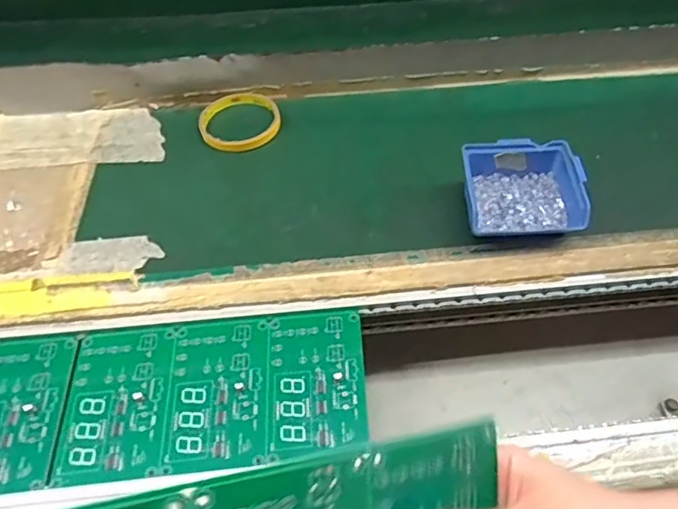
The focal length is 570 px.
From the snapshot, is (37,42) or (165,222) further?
(37,42)

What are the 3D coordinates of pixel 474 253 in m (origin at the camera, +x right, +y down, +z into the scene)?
(0.121, -0.001, 0.495)

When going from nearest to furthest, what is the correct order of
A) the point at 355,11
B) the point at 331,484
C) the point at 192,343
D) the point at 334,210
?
the point at 331,484, the point at 192,343, the point at 334,210, the point at 355,11

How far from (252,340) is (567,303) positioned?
0.912ft

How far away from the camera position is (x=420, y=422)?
53.0 cm

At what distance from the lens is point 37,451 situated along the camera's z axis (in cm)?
44.4

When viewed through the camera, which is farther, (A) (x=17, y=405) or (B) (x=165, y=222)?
(B) (x=165, y=222)

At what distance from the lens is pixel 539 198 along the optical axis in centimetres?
51.5

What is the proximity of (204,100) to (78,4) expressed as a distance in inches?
63.42

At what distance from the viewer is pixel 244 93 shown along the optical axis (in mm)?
645

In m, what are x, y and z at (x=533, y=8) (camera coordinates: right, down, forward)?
(0.595, -0.751, 1.688)

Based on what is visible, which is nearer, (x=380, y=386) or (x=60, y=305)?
(x=60, y=305)

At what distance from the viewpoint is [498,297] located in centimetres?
48.4

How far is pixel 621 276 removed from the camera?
1.553ft

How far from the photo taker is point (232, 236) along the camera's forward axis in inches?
21.29

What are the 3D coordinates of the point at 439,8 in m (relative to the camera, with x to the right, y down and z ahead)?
(0.304, -0.732, 1.677)

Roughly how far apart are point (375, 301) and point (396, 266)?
35 mm

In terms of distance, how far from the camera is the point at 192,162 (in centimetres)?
59.9

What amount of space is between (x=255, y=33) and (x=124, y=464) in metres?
1.71

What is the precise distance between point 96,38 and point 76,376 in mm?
1871

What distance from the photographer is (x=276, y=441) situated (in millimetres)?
430

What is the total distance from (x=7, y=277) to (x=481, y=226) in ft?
1.36

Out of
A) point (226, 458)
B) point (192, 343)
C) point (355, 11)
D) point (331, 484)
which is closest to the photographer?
point (331, 484)
